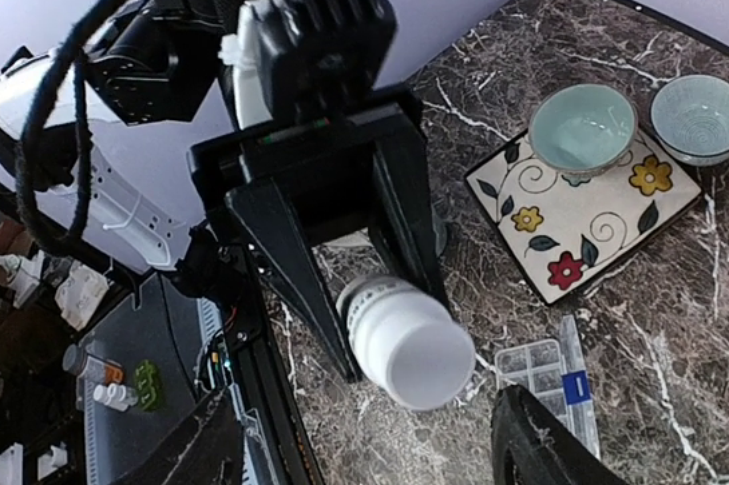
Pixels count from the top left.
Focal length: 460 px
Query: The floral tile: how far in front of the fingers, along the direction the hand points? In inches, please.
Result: That'd be 12.8 in.
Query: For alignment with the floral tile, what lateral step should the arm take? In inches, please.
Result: 8.4 in right to line up with the floral tile.
